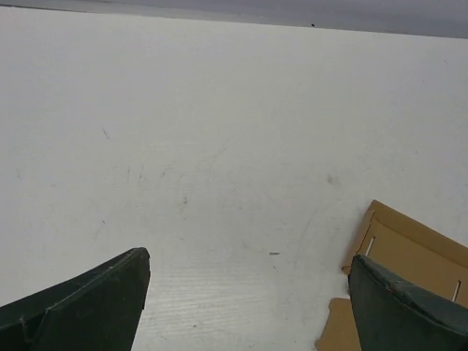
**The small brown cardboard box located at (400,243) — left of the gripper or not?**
No

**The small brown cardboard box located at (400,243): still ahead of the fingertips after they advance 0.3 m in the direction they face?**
No

